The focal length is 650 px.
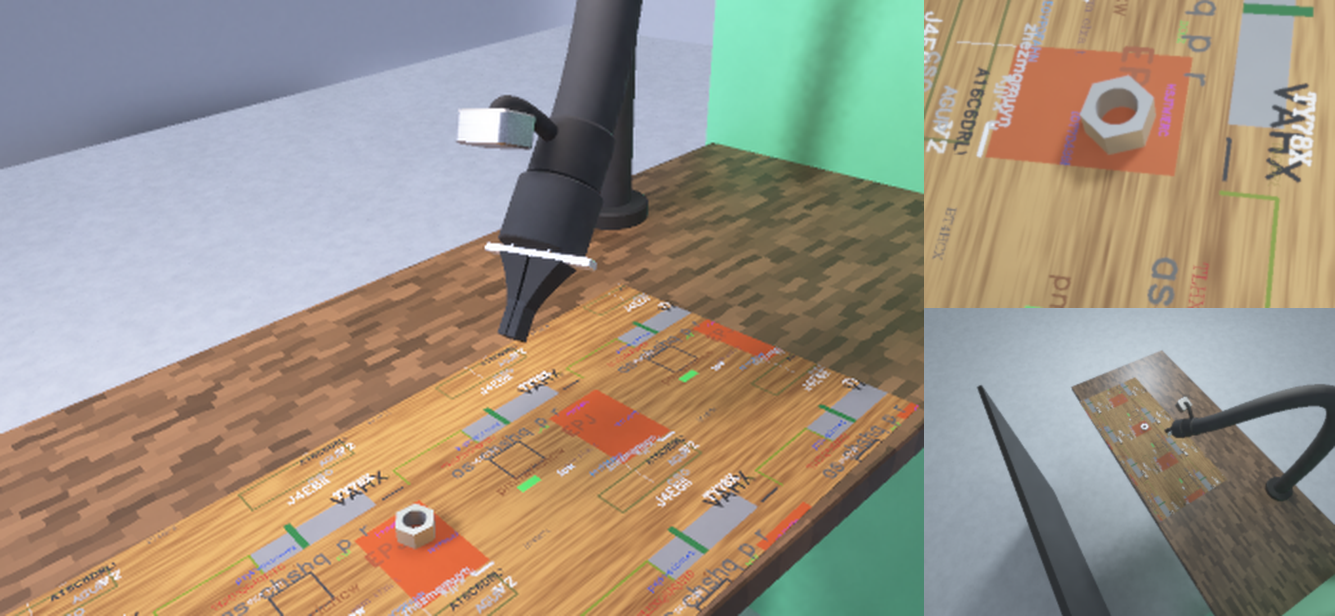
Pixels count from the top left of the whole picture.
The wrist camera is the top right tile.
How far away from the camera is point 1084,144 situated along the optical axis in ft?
0.872

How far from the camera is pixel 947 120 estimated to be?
0.278 meters

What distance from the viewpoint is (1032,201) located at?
0.839 feet

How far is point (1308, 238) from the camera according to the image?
0.777 feet
